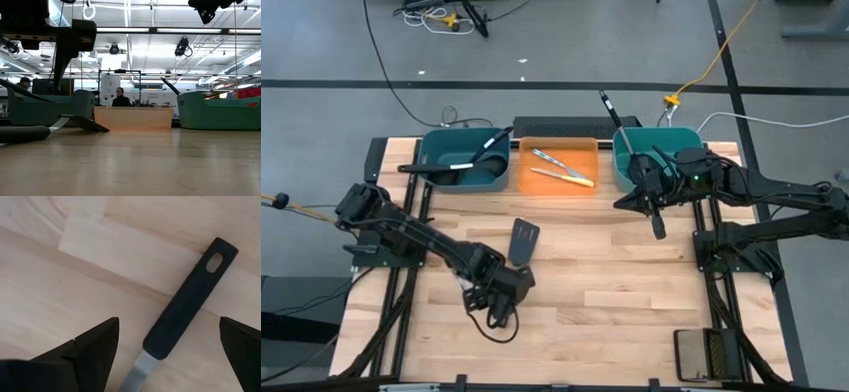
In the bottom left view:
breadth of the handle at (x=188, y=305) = 0.023 meters.
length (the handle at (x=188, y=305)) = 0.117 meters.
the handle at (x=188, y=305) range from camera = 0.152 meters.
